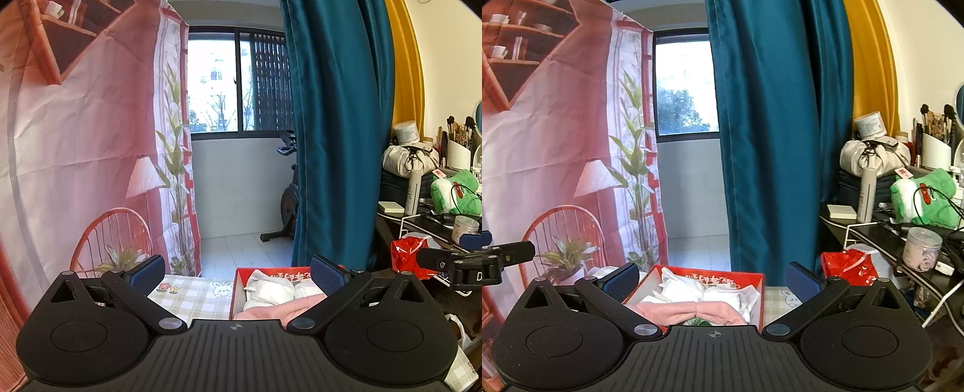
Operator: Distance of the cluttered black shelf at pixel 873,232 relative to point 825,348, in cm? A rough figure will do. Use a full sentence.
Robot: Going straight from point 825,348 to the cluttered black shelf at pixel 873,232 covers 57 centimeters.
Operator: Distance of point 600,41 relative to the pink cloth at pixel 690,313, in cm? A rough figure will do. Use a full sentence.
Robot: Going straight from the pink cloth at pixel 690,313 to point 600,41 covers 103 centimeters.
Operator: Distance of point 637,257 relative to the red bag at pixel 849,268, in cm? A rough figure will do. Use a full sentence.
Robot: Going straight from the red bag at pixel 849,268 to point 637,257 covers 95 centimeters.
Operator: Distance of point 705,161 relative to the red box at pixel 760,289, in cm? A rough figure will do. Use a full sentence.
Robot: Going straight from the red box at pixel 760,289 to point 705,161 covers 178 centimeters.
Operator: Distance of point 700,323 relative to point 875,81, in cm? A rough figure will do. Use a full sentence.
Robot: Going straight from point 875,81 to point 700,323 covers 104 centimeters.
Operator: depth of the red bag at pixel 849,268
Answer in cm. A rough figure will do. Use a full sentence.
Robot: The estimated depth of the red bag at pixel 849,268 from the camera is 42 centimeters.
